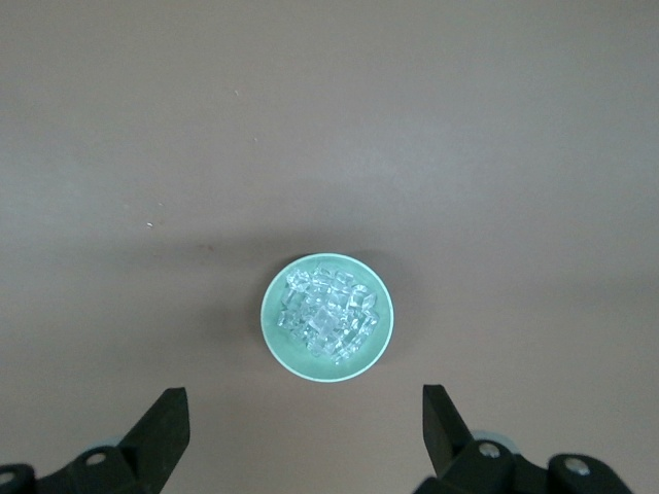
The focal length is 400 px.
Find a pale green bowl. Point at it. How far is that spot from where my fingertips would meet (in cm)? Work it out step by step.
Where the fingertips would meet: at (305, 393), depth ≈ 16.4 cm
Pale green bowl: at (291, 352), depth ≈ 41.9 cm
Forward = object depth − fingertip depth = 41.9 − 16.4 = 25.5 cm
Right of the fingertips ≈ -3.1 cm
Down from the fingertips ≈ 5.0 cm
Total distance = √(forward² + right² + down²) = √(25.5² + (-3.1)² + 5.0²) = 26.2 cm
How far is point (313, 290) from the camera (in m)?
0.425
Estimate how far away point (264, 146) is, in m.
0.437
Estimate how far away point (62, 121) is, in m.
0.436
